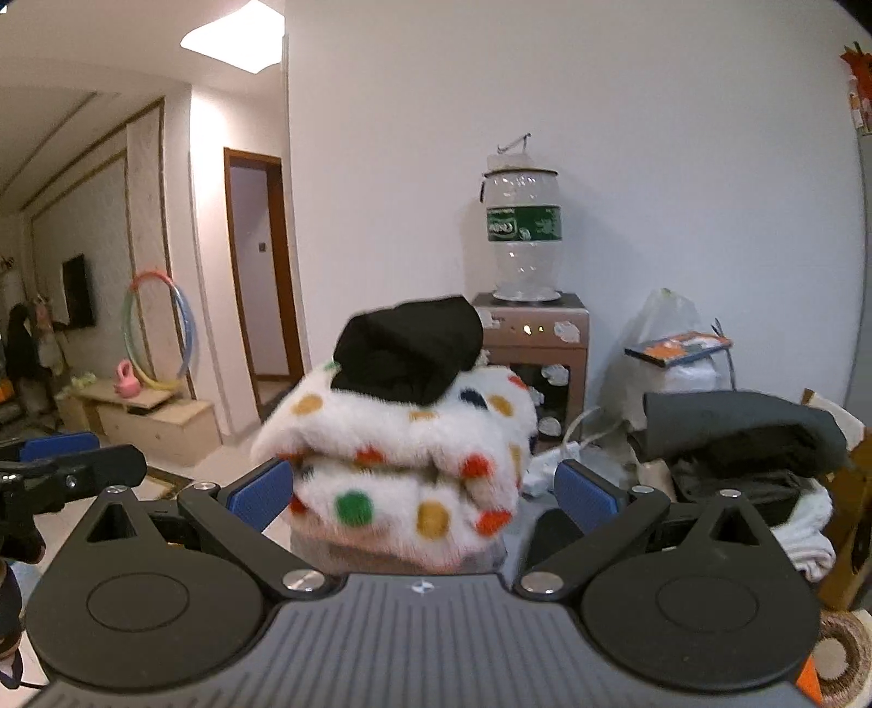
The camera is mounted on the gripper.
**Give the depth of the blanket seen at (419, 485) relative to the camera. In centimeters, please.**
The blanket seen at (419, 485) sits about 38.2 centimeters away.

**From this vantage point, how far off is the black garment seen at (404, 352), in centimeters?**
The black garment seen at (404, 352) sits about 40.8 centimeters away.

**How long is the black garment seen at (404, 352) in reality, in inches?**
6.5 inches end to end.

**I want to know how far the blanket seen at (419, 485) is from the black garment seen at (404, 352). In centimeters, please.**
Looks like 13.3 centimeters.

